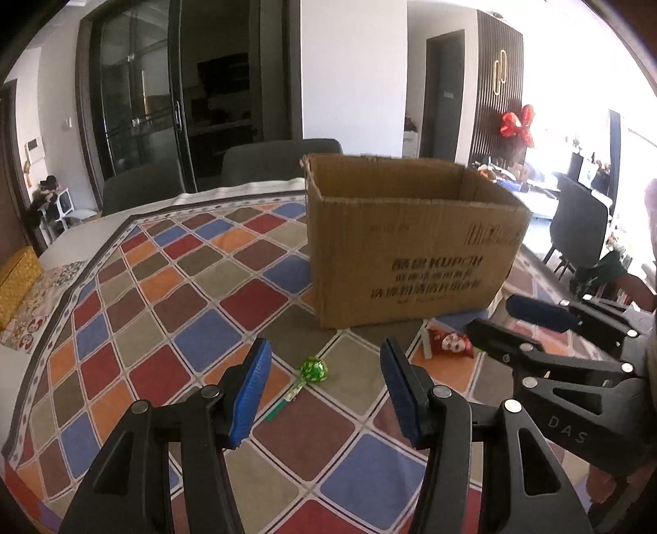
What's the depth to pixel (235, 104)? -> In this image, the depth of pixel (235, 104) is roughly 100.2 in.
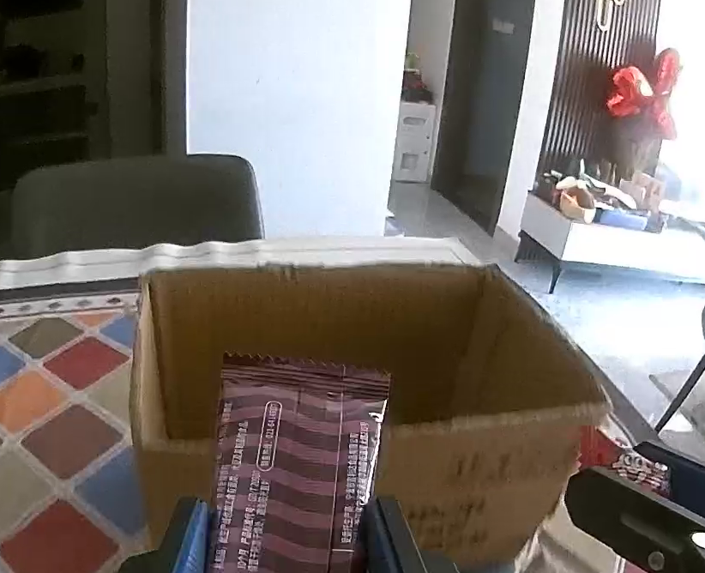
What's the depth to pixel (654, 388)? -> In this image, the depth of pixel (654, 388) is roughly 74.0 in.
